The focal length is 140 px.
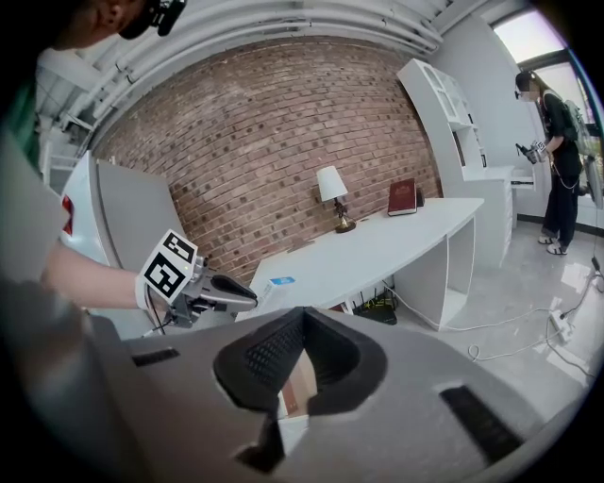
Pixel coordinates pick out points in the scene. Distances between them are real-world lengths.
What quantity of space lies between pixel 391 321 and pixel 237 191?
1.326 m

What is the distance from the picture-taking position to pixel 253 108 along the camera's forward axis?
0.719 metres

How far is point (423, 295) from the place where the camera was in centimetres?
68.3

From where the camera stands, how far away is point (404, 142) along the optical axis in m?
0.919

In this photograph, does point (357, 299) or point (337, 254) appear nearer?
point (337, 254)

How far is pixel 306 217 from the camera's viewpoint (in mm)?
906

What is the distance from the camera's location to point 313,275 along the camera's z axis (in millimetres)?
496

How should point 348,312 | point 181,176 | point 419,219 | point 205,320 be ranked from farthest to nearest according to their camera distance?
point 181,176
point 205,320
point 419,219
point 348,312

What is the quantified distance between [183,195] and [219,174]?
28.8cm

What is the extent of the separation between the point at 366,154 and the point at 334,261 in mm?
845

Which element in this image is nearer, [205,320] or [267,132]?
[205,320]

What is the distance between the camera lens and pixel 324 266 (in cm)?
53.1

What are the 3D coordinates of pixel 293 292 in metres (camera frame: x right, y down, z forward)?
(-0.040, 0.178, 0.438)

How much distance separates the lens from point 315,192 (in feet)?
2.914

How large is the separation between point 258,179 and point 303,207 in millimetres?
331

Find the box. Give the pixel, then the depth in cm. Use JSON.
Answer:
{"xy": [273, 288], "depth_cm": 24.1}

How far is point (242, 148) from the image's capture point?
76.3 centimetres

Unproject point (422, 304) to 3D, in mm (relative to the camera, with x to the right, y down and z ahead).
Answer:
(739, 423, 702)
